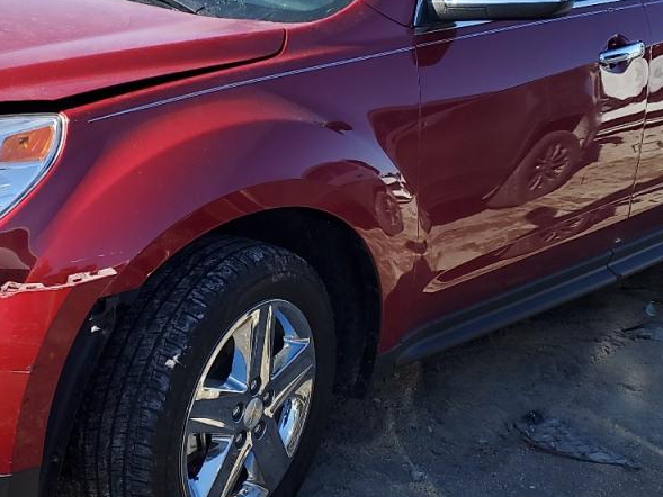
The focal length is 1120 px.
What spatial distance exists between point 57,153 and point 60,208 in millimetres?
116

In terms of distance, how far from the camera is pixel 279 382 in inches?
110

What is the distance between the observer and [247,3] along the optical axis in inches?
117

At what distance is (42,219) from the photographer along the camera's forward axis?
2175mm

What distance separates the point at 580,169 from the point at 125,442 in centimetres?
182

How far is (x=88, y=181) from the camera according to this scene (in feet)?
7.36

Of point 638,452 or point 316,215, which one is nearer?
point 316,215

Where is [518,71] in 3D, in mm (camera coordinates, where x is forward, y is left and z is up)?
(3255, -536, 513)

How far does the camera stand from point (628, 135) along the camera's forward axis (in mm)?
3771

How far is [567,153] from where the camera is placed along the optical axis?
3.50 m

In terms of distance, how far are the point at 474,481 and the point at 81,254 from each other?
1.60 metres

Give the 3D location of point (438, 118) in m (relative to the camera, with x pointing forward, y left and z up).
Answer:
(3.01, -0.28, 0.35)

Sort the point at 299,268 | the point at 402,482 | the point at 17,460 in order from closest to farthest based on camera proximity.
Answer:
the point at 17,460 → the point at 299,268 → the point at 402,482

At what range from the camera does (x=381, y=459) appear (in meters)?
3.39

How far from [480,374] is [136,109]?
6.64ft

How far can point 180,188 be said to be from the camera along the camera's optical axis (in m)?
2.37

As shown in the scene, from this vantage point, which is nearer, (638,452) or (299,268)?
(299,268)

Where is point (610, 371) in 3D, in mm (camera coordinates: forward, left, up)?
(4194, -1013, -447)

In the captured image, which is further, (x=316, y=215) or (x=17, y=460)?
(x=316, y=215)

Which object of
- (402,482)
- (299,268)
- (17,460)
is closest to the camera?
(17,460)

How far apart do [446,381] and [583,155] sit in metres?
0.92

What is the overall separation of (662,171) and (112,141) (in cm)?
239

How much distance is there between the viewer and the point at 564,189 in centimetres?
356
